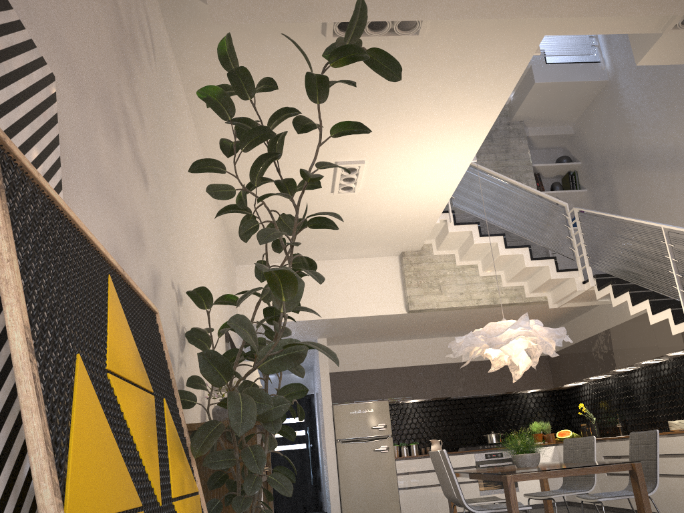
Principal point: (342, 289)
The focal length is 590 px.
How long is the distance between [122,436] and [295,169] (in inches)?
170

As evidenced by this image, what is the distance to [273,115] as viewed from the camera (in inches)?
127

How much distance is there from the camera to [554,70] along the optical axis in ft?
26.0

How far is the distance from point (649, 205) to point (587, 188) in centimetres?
151

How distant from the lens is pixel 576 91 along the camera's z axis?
8.14m

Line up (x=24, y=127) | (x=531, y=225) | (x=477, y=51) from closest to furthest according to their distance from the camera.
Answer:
(x=24, y=127) < (x=477, y=51) < (x=531, y=225)

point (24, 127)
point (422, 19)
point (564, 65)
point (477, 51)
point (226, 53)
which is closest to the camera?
point (24, 127)

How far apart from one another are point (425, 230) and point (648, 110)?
3039 millimetres

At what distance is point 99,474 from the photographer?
3.96 ft

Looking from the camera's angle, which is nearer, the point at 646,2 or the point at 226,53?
the point at 226,53

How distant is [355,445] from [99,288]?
7.26 m

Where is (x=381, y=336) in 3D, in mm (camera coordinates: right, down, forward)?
(617, 756, 9332)

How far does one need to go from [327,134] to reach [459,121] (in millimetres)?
1117

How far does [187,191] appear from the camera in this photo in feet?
13.4

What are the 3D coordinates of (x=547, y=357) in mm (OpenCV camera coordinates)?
(3299, 1103, 9500)

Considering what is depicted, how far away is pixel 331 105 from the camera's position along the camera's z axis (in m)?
4.58

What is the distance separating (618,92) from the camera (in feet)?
25.4

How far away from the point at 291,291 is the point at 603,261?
18.1ft

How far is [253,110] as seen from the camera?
456 cm

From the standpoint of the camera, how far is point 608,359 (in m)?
7.72

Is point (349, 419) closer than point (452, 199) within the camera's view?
No

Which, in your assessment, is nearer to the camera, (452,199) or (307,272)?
(307,272)

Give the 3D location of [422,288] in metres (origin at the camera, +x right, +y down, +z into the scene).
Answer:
(1.07, -0.01, 7.87)
